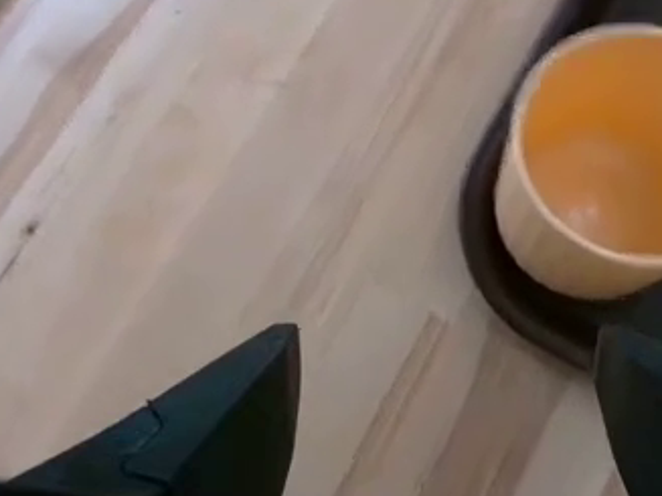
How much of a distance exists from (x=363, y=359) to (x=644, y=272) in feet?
0.438

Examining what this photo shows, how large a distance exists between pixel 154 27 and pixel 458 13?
0.527 ft

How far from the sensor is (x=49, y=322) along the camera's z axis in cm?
32.4

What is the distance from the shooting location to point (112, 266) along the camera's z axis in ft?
1.072

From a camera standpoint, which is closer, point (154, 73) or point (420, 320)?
point (420, 320)

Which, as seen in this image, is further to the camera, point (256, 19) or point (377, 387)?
point (256, 19)

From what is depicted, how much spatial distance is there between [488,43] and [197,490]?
304 millimetres

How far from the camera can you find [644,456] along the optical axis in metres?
0.087

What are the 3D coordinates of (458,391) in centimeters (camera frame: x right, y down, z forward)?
(5.7, 6.4, 28.6)

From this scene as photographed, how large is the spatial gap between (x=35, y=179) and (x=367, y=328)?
185 mm

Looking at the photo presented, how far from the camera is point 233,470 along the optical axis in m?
0.078

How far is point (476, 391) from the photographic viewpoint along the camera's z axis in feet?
0.934

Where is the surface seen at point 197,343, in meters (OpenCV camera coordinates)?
(-0.061, 0.044, 0.310)

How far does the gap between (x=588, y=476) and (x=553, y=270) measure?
9.5 cm

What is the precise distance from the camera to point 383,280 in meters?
0.304

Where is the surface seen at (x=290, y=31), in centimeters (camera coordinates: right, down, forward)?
(-2.0, -11.3, 34.5)

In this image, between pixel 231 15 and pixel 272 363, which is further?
pixel 231 15

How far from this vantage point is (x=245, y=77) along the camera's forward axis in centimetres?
34.2

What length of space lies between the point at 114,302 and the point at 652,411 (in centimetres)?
27.8

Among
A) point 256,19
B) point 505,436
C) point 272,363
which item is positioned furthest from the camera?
point 256,19

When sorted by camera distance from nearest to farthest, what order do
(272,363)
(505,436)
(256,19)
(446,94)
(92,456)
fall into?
1. (92,456)
2. (272,363)
3. (505,436)
4. (446,94)
5. (256,19)

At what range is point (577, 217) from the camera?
0.288 m

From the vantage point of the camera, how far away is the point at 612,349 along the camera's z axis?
9.9 cm
